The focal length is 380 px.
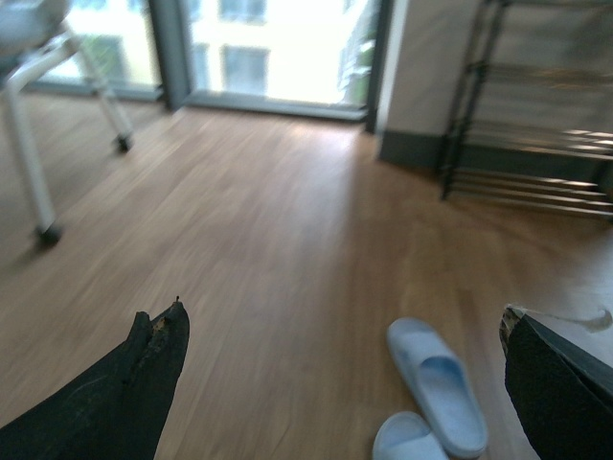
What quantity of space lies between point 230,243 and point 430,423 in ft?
1.76

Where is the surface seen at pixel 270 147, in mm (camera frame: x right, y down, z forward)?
(-123, -307, 1326)

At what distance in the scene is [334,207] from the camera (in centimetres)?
100.7

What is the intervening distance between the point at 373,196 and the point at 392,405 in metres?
0.61

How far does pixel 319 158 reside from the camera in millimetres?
1259

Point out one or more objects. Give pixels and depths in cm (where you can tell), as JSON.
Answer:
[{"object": "white wheeled stand", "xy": [26, 146]}, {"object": "slide", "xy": [440, 384], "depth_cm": 58.4}]

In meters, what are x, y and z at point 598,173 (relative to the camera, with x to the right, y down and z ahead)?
(0.892, -0.189, 1.156)

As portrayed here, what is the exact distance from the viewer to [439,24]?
3.310 ft

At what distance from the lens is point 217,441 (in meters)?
0.53

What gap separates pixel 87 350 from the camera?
636 millimetres

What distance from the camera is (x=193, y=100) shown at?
1698 millimetres

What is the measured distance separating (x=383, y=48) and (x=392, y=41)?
0.12 meters

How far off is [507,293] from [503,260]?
107 mm

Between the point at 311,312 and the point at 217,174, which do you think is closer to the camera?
the point at 311,312

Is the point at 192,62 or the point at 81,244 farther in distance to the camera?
the point at 192,62

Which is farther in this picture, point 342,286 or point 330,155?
point 330,155

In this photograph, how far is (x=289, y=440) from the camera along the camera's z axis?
53.7 cm

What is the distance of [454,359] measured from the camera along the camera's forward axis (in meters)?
0.60
